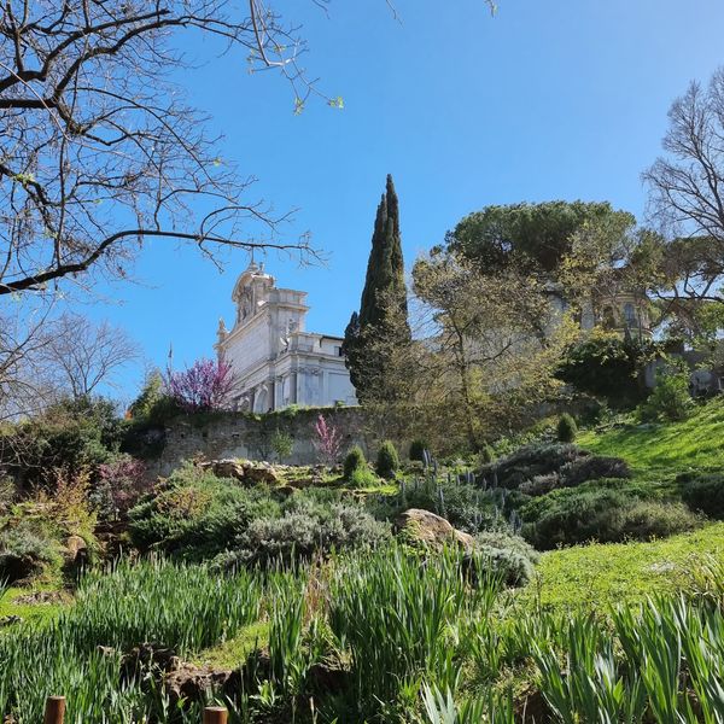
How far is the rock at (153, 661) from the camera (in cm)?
469.9
